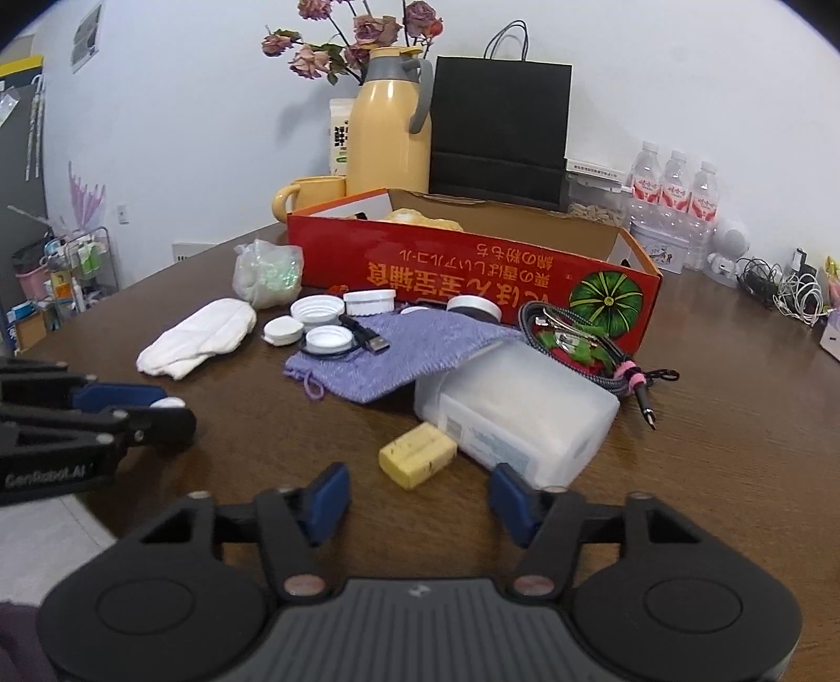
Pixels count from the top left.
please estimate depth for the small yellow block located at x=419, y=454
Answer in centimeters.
Approx. 17.3 cm
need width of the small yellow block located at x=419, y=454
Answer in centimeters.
Approx. 2.4 cm
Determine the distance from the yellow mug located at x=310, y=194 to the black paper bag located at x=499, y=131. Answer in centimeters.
Approx. 34.5 cm
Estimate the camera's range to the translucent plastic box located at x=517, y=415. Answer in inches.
Approx. 6.2 in
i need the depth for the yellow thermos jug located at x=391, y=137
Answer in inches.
Approx. 20.2 in
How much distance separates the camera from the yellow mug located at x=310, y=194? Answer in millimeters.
Approx. 573 mm
